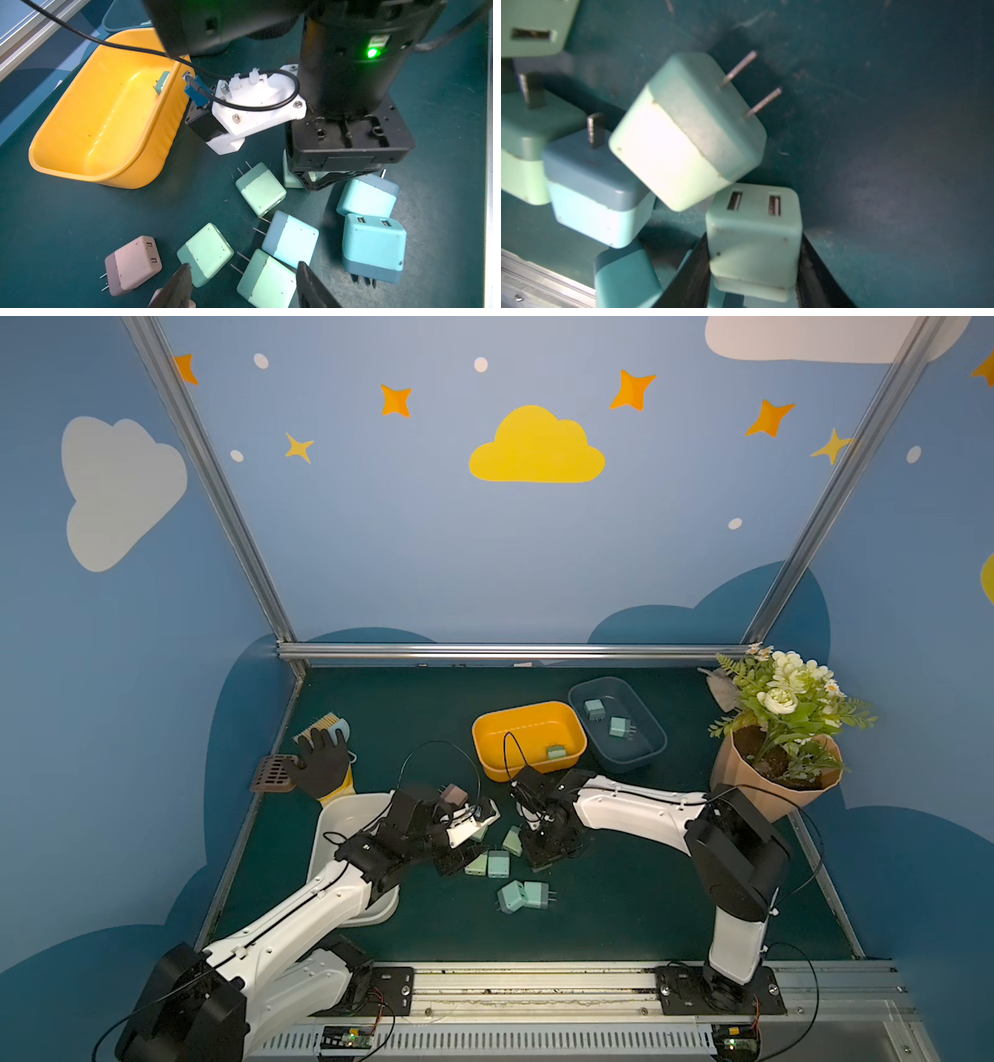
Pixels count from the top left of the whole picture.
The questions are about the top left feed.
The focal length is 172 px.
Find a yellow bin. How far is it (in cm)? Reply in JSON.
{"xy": [149, 159], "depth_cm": 20.1}
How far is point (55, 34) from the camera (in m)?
0.35
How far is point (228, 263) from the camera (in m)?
0.18
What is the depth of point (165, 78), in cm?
26.4
